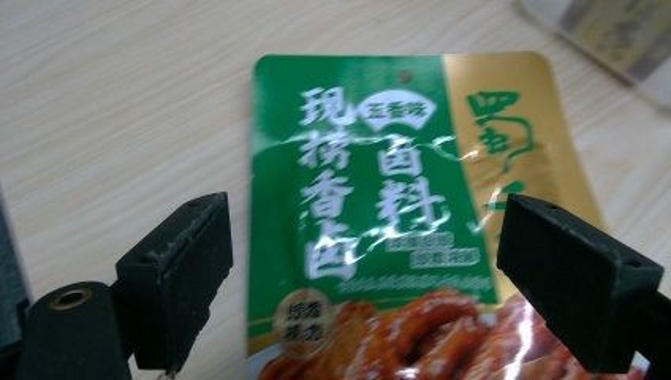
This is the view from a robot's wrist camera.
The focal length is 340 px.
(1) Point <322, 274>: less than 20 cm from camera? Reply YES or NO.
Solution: YES
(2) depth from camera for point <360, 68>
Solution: About 18.9 cm
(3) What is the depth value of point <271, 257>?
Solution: About 15.0 cm
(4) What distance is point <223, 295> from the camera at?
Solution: About 15.1 cm
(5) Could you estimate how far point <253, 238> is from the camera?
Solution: About 15.7 cm
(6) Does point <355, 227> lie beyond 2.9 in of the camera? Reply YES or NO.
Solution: YES
